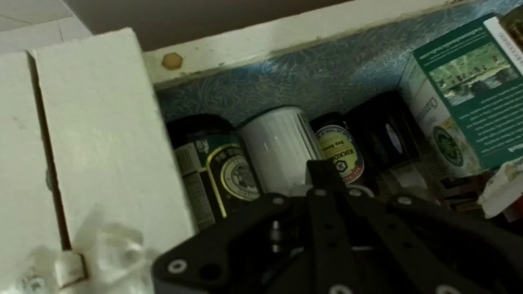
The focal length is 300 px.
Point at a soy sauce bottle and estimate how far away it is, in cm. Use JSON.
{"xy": [341, 153], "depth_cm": 30.2}
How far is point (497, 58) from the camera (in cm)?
23.1
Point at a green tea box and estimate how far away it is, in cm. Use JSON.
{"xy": [474, 93], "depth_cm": 23.0}
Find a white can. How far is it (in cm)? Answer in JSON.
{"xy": [282, 147], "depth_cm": 24.3}
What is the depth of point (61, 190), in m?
0.120
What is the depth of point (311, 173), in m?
0.148
